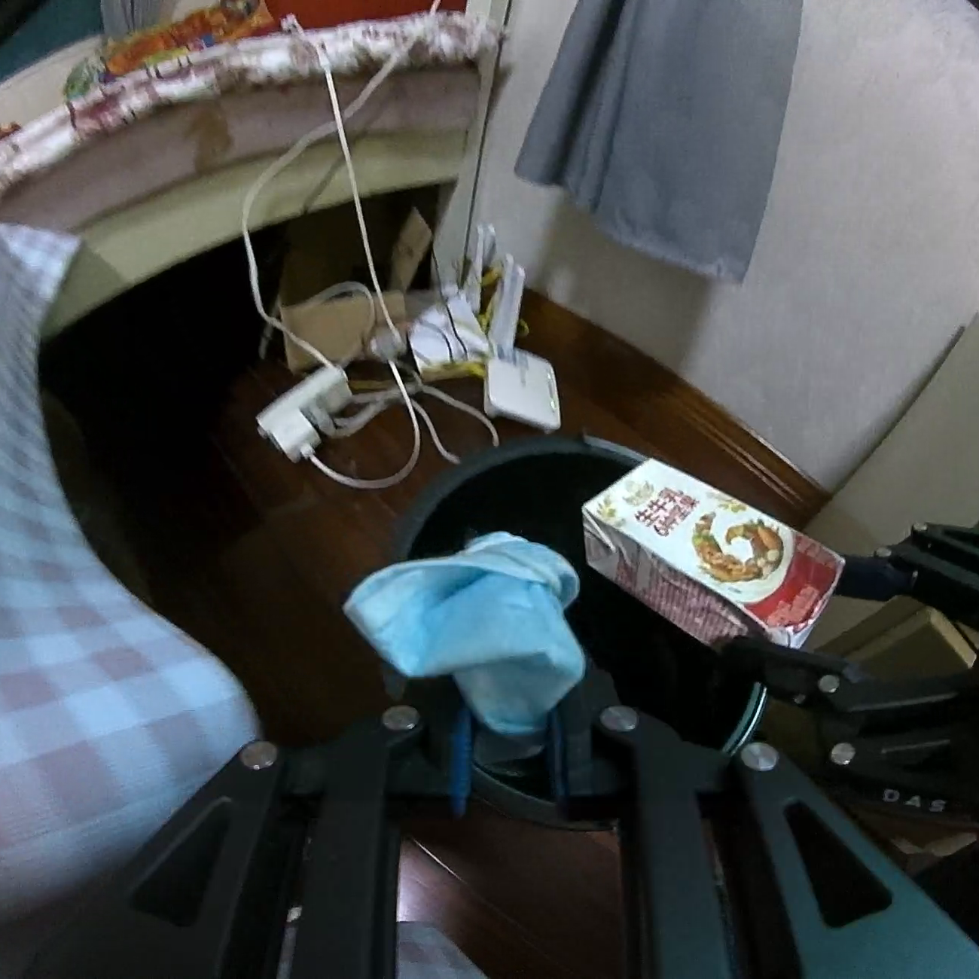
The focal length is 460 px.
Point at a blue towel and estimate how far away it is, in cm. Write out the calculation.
Location: (476, 617)
Endpoints: (400, 563), (581, 677)
Span in pixels = √((581 − 400)² + (677 − 563)²) = 214 px
Physical span ≈ 4.3 cm
Depth = focal length × physical span / span in pixels = 460 × 4.3 / 214 = 9.2 cm
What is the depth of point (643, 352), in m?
0.70
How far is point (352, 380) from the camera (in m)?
0.66
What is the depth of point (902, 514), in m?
0.37
